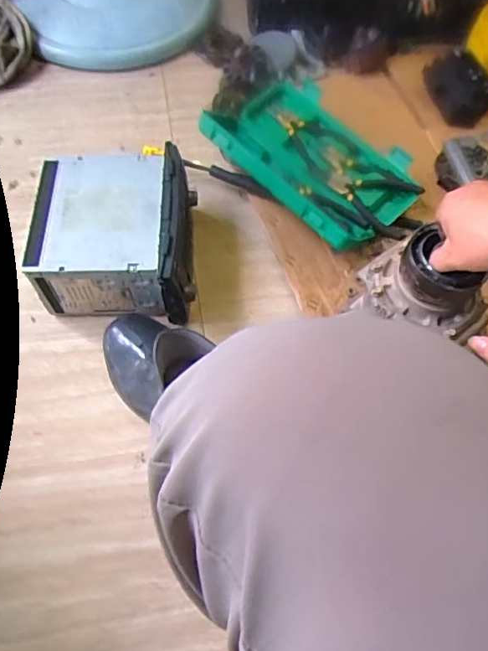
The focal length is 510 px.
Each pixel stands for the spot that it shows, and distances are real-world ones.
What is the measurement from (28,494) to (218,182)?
1.674ft

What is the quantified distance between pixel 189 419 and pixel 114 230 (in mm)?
511

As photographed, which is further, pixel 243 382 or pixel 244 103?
pixel 244 103

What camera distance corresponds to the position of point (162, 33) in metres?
0.95

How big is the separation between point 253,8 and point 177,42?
0.576ft

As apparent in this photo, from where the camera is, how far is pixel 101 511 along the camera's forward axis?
0.57 metres

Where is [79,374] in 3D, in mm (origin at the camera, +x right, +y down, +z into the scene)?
(-209, 62, 648)

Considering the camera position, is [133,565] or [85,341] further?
[85,341]

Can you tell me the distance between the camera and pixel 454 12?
1.05m

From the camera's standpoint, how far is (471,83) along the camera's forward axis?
0.86 meters

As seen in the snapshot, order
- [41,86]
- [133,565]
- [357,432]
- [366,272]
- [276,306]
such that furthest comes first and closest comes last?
[41,86] → [276,306] → [366,272] → [133,565] → [357,432]

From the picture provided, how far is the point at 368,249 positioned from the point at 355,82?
0.38 m

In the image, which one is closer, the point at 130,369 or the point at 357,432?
the point at 357,432

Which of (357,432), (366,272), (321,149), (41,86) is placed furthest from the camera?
(41,86)

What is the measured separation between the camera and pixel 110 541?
560 millimetres

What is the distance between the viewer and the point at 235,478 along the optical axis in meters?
0.12

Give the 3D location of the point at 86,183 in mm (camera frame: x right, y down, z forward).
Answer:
(-199, -180, 645)

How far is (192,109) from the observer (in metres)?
0.87

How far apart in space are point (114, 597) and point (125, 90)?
0.79 meters

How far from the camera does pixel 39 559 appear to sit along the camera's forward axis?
548 mm

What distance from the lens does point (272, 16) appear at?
3.338 ft

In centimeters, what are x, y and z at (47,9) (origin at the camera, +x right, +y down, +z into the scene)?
(-34.6, -55.6, 89.7)
